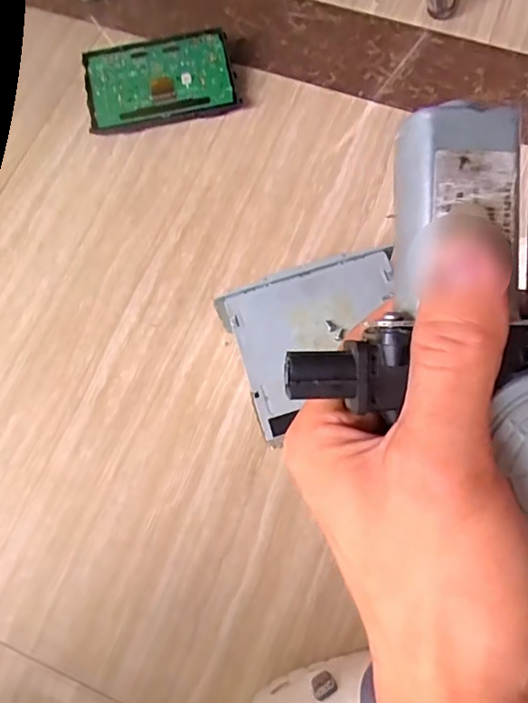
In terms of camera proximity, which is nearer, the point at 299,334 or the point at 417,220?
the point at 417,220

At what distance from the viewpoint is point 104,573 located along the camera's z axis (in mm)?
563

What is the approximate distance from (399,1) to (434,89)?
0.120m

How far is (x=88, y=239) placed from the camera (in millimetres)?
665

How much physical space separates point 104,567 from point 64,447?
0.139m

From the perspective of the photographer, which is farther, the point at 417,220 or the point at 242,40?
the point at 242,40

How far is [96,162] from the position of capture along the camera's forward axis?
0.694 m

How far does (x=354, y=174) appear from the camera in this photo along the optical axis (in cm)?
65.8

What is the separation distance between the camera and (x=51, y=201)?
2.239ft

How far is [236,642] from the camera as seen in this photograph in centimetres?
54.5

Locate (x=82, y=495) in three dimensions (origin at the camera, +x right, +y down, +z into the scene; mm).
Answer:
(-201, 160, 592)

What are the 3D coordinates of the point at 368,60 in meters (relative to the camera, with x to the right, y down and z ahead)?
(0.134, -0.374, 0.684)

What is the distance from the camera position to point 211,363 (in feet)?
2.061

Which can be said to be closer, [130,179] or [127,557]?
[127,557]

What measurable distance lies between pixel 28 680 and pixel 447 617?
0.568 metres

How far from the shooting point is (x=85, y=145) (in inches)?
27.46

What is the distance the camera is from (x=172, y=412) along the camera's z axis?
0.613 m

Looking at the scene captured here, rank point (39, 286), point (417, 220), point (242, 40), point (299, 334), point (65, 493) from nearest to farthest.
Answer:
1. point (417, 220)
2. point (299, 334)
3. point (65, 493)
4. point (39, 286)
5. point (242, 40)

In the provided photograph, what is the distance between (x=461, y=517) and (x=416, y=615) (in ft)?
0.096

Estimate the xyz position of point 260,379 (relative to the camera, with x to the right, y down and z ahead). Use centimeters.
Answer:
(-0.3, 2.7, 51.4)

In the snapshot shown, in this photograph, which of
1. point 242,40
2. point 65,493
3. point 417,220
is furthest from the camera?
point 242,40

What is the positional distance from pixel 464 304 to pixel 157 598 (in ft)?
1.707

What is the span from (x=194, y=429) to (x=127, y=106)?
16.82 inches
